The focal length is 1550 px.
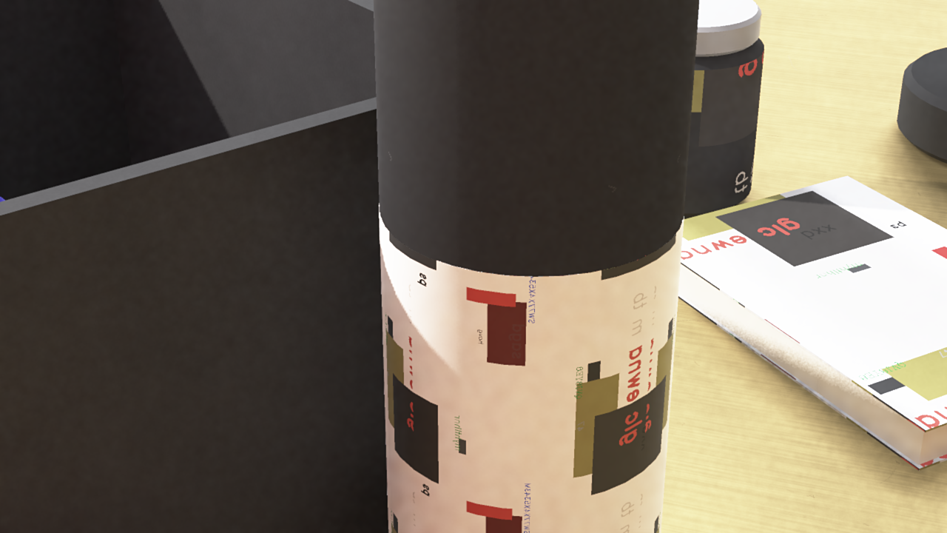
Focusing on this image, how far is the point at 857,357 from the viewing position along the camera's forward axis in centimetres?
63.5

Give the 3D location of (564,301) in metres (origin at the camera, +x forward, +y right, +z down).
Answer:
(0.414, 0.024, 0.009)

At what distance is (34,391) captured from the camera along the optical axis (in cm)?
43.5

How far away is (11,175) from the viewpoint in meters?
0.730

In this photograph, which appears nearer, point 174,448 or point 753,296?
point 174,448

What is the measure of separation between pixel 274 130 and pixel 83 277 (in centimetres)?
7.1

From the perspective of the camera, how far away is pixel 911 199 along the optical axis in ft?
2.663

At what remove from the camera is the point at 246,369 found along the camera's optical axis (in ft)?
1.576

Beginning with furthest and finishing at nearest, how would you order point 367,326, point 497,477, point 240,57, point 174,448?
1. point 240,57
2. point 367,326
3. point 174,448
4. point 497,477

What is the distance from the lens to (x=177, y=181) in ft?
1.438

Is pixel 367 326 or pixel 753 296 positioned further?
pixel 753 296

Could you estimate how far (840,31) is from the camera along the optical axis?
104.2 centimetres

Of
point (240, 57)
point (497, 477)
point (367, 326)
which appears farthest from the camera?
point (240, 57)

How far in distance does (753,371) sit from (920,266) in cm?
10.6

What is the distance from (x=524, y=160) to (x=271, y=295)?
4.57 inches

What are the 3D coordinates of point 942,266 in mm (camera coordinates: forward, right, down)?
(706, 214, 0)

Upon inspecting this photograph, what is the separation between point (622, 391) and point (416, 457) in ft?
0.214

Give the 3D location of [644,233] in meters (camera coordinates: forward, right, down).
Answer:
(0.417, 0.046, -0.009)

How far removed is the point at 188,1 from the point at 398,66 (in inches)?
11.45

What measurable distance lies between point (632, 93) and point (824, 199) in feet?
1.305

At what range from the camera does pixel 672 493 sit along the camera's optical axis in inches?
23.02

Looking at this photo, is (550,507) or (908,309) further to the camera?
(908,309)

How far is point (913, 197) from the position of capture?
2.671 feet
